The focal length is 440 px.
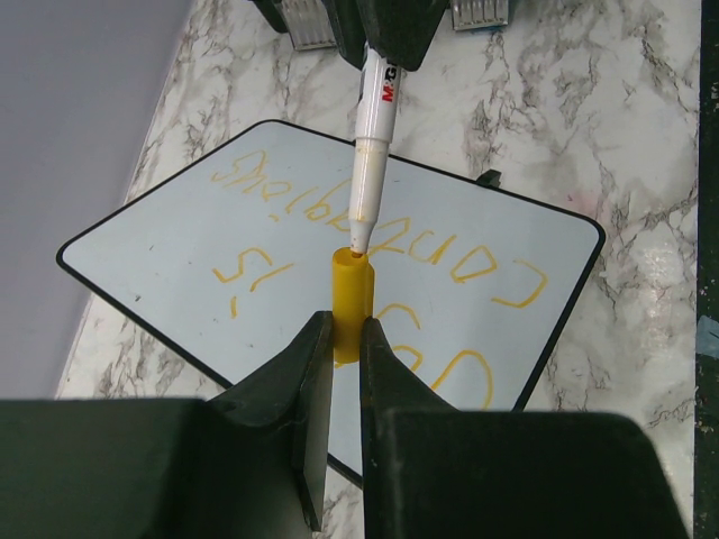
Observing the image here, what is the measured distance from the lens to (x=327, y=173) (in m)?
0.467

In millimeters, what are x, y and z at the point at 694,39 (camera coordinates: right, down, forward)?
(335, -237, 439)

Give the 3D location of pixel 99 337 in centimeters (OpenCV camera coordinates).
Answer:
(-35.5, 8.5, 58.9)

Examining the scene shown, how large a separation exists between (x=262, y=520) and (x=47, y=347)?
666 mm

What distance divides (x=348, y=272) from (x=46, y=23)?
0.646 metres

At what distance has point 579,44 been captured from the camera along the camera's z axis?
1.574 ft

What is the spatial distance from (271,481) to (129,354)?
58.9 cm

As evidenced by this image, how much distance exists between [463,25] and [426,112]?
0.385 ft

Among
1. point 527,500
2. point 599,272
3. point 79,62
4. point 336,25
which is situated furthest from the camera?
point 79,62

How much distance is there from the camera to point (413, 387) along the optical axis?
0.087 m

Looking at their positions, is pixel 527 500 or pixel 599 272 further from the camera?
pixel 599 272

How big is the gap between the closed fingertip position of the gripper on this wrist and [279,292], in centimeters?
21.6

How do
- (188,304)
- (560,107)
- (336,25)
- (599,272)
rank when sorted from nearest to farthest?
(336,25) → (188,304) → (599,272) → (560,107)

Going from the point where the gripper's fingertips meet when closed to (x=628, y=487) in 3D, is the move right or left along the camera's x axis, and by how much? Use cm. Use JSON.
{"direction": "right", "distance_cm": 2.5}

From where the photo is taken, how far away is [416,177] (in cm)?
44.9

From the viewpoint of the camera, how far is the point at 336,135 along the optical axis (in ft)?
1.815

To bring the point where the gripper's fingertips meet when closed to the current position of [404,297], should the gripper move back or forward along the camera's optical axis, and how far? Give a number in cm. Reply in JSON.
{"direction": "forward", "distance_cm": 19.5}

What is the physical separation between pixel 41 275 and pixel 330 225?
419 mm

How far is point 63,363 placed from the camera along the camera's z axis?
0.595 meters

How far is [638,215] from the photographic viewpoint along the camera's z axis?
410 millimetres

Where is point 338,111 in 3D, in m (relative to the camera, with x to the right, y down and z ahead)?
(-0.031, -0.209, 0.563)

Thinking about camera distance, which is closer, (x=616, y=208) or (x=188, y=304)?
(x=188, y=304)

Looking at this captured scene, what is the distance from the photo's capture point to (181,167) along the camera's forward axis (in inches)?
24.84

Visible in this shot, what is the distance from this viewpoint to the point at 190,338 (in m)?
0.330

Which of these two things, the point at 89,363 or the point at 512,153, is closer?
the point at 512,153

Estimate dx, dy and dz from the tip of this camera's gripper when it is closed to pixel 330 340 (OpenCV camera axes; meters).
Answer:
(-0.002, 0.000, -0.026)

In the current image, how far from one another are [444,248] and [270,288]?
15.0 cm
